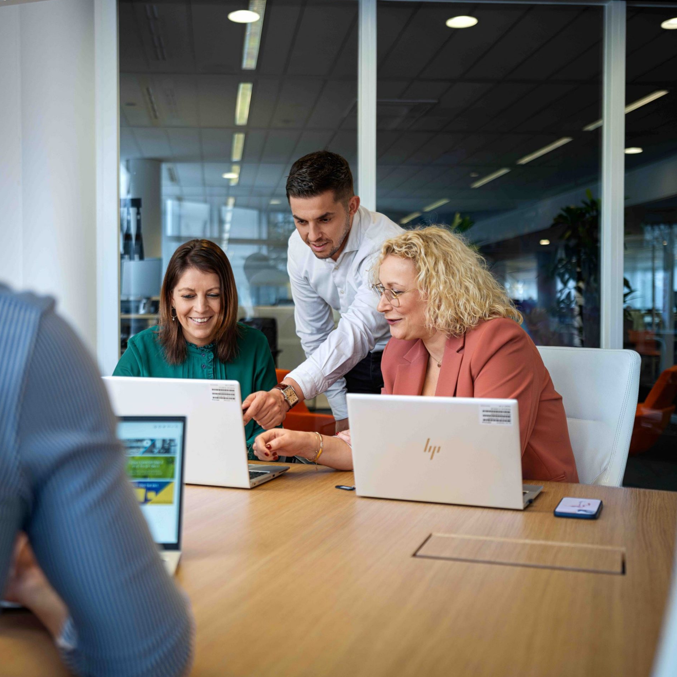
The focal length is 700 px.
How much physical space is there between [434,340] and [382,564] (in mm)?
1046

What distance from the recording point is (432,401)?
1539 millimetres

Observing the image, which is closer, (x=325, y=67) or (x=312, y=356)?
(x=312, y=356)

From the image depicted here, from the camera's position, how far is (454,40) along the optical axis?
4141 millimetres

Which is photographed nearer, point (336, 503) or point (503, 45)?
point (336, 503)

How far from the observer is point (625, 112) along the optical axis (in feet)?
13.8

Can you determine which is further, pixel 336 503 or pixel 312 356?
pixel 312 356

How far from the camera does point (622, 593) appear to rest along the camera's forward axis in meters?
1.11

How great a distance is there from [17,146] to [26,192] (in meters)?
0.25

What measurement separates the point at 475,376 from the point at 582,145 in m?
2.79

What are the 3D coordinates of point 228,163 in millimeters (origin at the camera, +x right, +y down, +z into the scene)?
(-644, -1024, 4103)

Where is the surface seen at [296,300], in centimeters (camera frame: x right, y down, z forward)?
(-20, -18, 330)

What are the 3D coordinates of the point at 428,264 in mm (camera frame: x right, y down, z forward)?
(286, -234, 2229)

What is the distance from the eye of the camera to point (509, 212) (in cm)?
420

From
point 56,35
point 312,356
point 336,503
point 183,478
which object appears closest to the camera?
point 183,478

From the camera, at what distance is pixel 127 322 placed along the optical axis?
4131 millimetres

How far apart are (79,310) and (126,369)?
5.08ft

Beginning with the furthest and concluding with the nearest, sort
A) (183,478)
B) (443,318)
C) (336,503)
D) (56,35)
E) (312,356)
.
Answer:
(56,35) > (312,356) > (443,318) > (336,503) > (183,478)

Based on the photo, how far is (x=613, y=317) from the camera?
14.0 feet

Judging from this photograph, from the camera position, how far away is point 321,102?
414 centimetres

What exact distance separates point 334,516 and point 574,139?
3.44 m

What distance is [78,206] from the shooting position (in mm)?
3892

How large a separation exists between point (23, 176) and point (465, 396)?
295 cm
